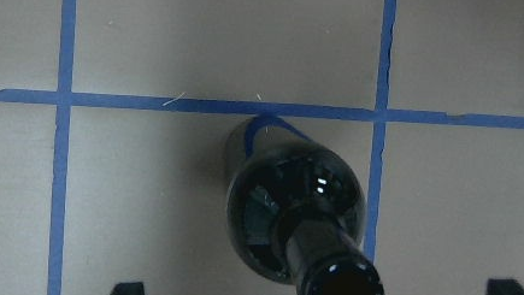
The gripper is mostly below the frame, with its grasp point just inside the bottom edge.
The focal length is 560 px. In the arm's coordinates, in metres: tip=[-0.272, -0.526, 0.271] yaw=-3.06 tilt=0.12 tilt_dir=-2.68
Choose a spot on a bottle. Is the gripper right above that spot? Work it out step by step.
Bottle: at (295, 200)
Spot straight below the gripper: (273, 206)
Error right in the image ≈ 0.010 m
Error up in the image ≈ 0.003 m
Image right, in the arm's axes = (cos(yaw), sin(yaw)) = (cos(-3.06), sin(-3.06)) = (-0.997, -0.082)
Image up, in the arm's axes = (-sin(yaw), cos(yaw)) = (0.082, -0.997)
Move = error right * image right + error up * image up = 0.010 * (-0.997, -0.082) + 0.003 * (0.082, -0.997) = (-0.010, -0.004) m
Goal = tip + move = (-0.272, -0.526) + (-0.010, -0.004) = (-0.282, -0.530) m
Distance to move = sqrt((-0.010)^2 + (-0.004)^2) = 0.011 m
Lined up (within 0.02 m)? 0.011 < 0.02, so yes
